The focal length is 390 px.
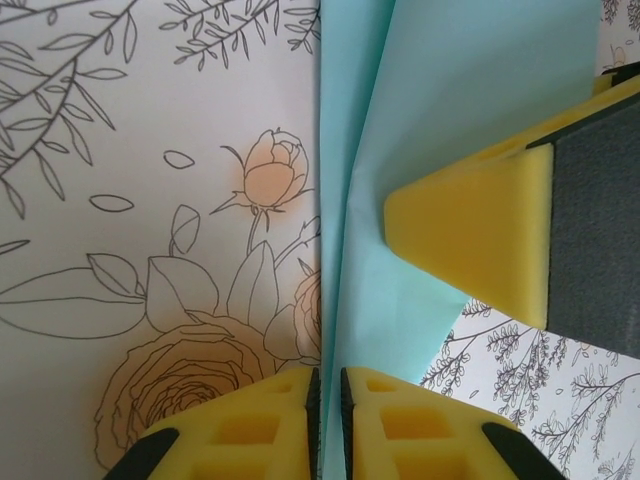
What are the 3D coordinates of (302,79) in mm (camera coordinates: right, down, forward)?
(-5, -39, 95)

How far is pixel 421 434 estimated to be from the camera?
71 millimetres

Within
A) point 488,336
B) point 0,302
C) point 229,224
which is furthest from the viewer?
point 488,336

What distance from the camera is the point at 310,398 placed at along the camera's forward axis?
7.6 cm

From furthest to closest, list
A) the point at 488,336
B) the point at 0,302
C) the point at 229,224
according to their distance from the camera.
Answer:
1. the point at 488,336
2. the point at 229,224
3. the point at 0,302

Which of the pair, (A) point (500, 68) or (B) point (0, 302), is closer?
(B) point (0, 302)

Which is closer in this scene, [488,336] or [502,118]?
[502,118]

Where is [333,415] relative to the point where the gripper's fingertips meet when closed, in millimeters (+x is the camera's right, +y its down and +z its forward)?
(1, 13, 10)

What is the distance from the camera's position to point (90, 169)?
0.073 metres

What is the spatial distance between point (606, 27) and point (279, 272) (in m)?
0.181

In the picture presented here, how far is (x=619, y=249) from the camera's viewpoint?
0.222ft

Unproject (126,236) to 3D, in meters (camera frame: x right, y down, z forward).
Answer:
(-0.039, -0.001, 0.077)

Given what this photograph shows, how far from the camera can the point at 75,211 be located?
72 mm

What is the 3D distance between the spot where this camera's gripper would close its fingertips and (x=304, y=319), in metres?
0.017

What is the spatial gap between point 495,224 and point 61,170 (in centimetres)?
8.2

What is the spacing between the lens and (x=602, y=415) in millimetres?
189

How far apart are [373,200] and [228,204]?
0.037 metres

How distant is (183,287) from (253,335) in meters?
0.020

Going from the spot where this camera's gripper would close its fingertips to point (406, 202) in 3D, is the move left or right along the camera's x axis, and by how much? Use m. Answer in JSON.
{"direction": "right", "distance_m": 0.017}

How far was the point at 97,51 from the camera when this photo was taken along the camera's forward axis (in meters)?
0.072

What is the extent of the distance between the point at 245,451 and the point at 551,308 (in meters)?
0.060

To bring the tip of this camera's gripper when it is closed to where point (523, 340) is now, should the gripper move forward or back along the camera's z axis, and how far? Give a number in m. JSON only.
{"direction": "forward", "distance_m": 0.056}

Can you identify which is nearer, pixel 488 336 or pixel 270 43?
pixel 270 43

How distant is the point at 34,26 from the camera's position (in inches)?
2.66

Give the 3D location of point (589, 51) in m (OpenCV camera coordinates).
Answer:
(0.065, -0.046, 0.094)

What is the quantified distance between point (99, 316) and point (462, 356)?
0.361 ft

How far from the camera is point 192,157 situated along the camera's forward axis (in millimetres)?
83
